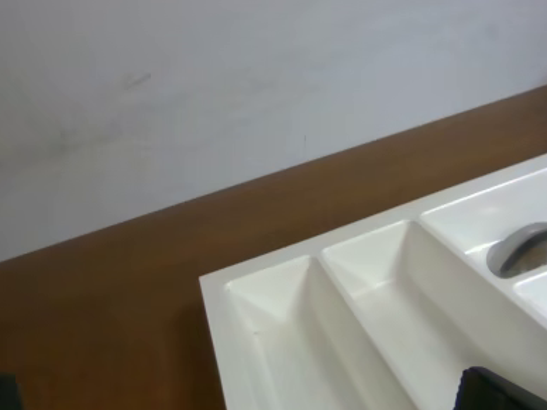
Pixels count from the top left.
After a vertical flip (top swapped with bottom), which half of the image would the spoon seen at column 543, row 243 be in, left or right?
Right

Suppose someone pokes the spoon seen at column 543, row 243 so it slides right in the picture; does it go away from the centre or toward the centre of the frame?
Away from the centre

